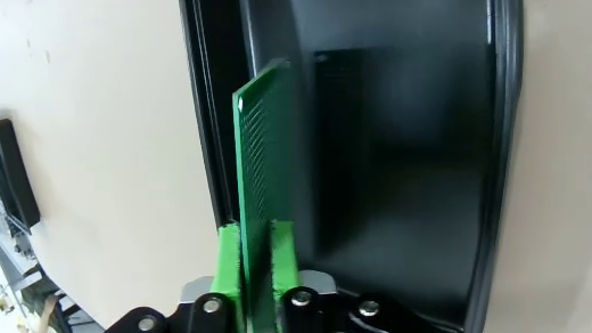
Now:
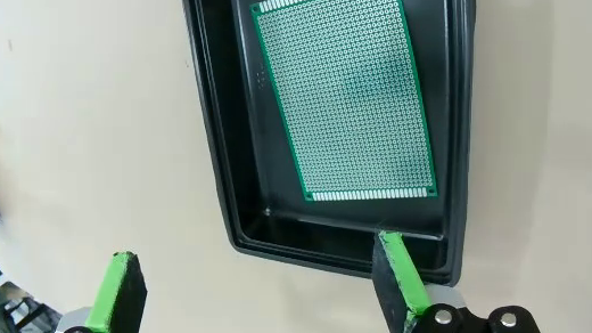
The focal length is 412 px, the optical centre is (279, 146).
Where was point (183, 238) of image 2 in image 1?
[200, 276]
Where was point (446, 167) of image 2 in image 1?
[476, 254]
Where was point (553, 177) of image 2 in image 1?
out of view
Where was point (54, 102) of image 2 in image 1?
[85, 119]
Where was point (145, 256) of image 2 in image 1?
[165, 283]
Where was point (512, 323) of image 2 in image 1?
on the gripper
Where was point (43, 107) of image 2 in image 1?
[76, 123]
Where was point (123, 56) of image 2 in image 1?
[144, 83]
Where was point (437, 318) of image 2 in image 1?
on the gripper
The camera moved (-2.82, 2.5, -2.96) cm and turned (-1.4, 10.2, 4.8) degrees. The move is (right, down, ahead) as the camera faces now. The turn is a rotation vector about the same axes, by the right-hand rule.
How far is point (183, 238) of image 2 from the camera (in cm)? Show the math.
Match in image 1: (200, 276)
Lens distortion: small
With the camera's turn undone = (200, 276) rotated by (1.4, -10.2, -4.8) degrees = (133, 281)
Disparity in x = 133 - 183 = -50 px
Pixels from centre = 133 - 279 = -146 px
Depth = (focal length * move right - pixels from centre * move ahead) / disparity = (412 * (-2.82) - (-146) * (-2.96)) / (-50) = (-1161.84 - 432.16) / (-50) = -1594 / (-50) = 31.9 cm
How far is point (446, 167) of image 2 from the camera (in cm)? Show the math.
Match in image 1: (476, 254)
Lens distortion: too large to triangulate
Depth by eye ≈ 19.8 cm
